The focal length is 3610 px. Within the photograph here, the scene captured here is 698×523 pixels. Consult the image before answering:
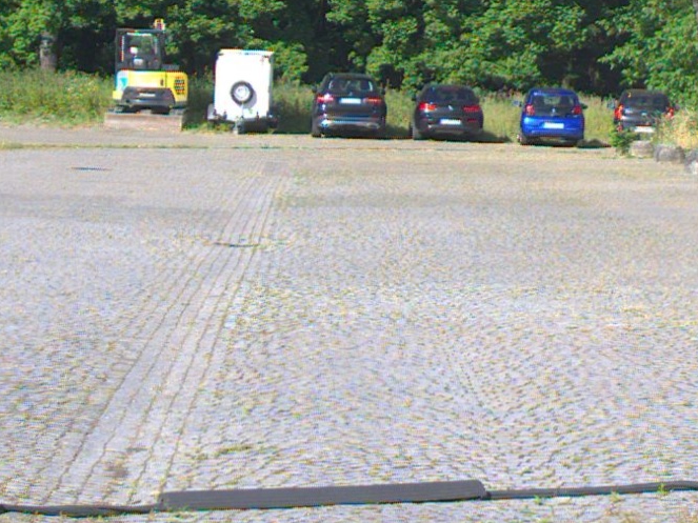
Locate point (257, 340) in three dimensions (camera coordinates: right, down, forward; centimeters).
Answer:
(-55, 48, 2177)

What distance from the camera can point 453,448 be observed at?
15363 mm

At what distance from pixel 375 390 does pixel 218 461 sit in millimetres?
3151

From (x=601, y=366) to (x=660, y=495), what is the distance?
591 centimetres

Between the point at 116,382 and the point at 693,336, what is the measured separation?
4.69m

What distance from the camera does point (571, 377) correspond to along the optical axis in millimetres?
19074

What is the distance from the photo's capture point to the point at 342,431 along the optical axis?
53.1 ft

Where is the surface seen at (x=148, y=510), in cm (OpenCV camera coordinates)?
(-74, 92, 1344)

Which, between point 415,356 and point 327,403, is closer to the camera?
point 327,403

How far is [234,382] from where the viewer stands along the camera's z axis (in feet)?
61.5

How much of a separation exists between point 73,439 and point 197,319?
8.04 metres

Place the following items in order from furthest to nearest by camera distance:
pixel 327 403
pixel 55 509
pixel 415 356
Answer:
1. pixel 415 356
2. pixel 327 403
3. pixel 55 509

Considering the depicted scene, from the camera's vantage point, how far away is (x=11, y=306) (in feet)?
78.2

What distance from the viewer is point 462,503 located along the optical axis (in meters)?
13.1

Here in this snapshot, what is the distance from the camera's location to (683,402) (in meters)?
17.4

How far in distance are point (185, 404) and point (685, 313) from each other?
7193 millimetres

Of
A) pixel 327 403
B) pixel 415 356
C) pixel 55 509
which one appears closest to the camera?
pixel 55 509

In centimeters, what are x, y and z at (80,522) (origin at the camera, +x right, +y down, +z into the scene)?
(-95, 92, 1287)

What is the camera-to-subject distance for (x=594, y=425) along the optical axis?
53.4ft

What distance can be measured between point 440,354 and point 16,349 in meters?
2.43

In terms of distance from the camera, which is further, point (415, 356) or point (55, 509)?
point (415, 356)

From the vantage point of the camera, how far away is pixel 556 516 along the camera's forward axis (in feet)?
43.3
